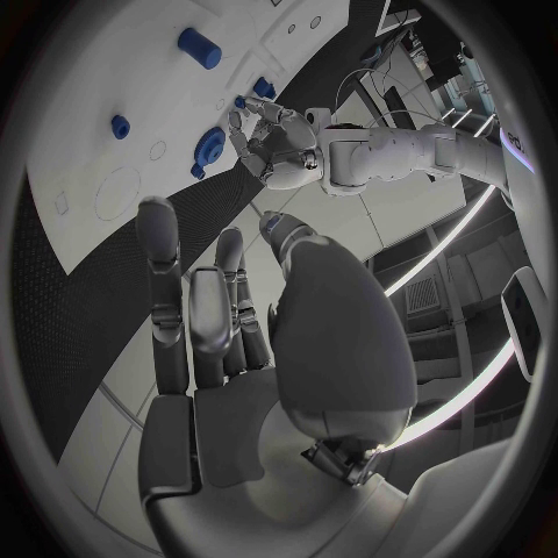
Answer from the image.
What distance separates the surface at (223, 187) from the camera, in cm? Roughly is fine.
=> Around 48 cm
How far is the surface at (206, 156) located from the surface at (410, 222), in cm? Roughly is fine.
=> Around 167 cm
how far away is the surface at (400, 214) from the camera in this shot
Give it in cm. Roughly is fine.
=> Around 116 cm
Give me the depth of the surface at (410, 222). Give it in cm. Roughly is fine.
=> Around 111 cm
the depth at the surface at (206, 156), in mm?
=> Around 223 mm
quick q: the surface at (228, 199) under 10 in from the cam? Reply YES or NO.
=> NO
